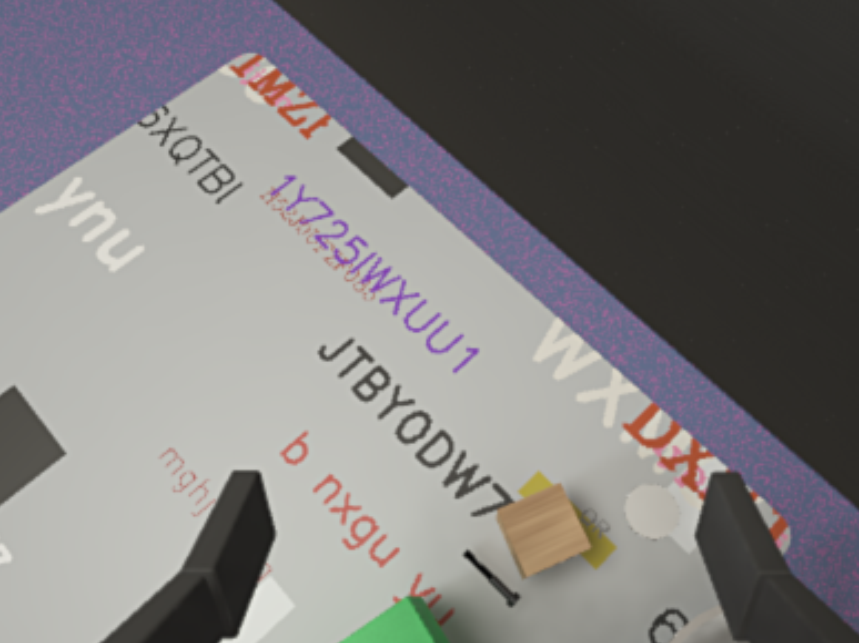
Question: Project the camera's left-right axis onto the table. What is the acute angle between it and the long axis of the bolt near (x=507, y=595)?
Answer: 45 deg.

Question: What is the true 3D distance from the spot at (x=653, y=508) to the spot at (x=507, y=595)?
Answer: 0.07 m.

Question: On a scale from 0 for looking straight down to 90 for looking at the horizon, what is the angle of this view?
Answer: 26 deg.

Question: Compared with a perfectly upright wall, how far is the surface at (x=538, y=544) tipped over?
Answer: 90 deg.

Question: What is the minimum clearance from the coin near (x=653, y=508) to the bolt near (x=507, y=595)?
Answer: 0.06 m.

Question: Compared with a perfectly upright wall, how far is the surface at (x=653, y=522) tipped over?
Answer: 90 deg.

